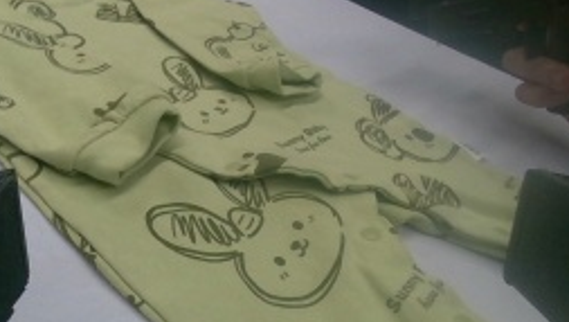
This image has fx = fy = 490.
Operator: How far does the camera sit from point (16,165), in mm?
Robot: I'd estimate 211 mm.
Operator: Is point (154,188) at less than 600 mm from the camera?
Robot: yes
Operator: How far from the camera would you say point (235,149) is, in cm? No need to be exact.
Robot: The depth is 27 cm.
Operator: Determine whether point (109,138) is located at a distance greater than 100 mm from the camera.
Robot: yes
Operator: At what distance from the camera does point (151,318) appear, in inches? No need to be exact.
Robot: The depth is 7 in.
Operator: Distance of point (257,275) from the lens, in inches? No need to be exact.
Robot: I'd say 8 in.
